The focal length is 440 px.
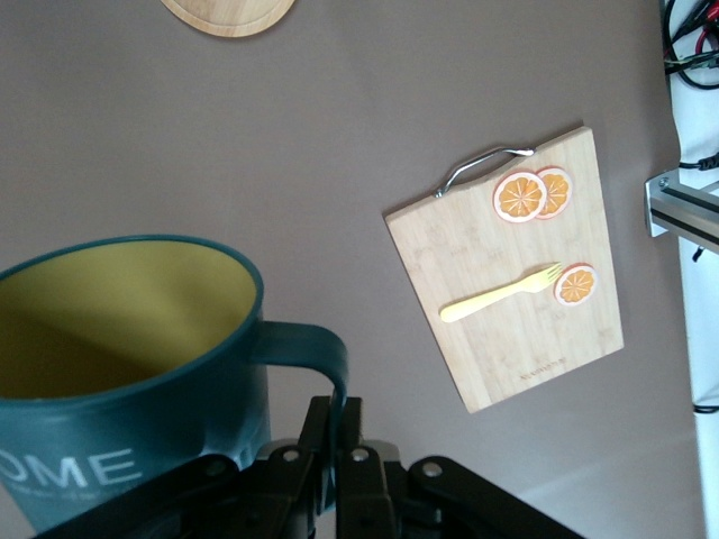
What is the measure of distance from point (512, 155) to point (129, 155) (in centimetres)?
39.0

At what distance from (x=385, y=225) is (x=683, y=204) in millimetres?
329

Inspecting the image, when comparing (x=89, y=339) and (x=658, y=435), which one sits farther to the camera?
(x=658, y=435)

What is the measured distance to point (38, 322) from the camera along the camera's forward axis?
0.468 feet

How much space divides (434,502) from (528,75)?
446mm

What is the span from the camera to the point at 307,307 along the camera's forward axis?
1.715 ft

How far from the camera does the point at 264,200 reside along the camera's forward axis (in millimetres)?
455

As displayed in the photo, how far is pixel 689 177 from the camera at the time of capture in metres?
0.520

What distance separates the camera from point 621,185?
1.664 ft

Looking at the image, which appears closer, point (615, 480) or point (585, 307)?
point (585, 307)

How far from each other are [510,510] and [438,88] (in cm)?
41.2

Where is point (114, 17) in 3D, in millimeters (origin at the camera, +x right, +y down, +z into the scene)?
(-210, -217, 364)

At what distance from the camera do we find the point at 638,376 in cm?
66.8

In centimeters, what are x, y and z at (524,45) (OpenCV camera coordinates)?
(15.8, -22.4, 42.3)

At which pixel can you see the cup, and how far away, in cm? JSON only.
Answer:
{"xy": [135, 449], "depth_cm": 10.0}

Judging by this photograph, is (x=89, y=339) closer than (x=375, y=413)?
Yes

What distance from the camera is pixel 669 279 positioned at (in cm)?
58.6

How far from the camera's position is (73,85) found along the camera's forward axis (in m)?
0.382
